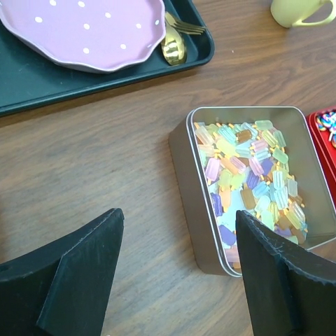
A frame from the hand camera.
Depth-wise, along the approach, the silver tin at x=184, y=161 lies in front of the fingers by 13 centimeters.
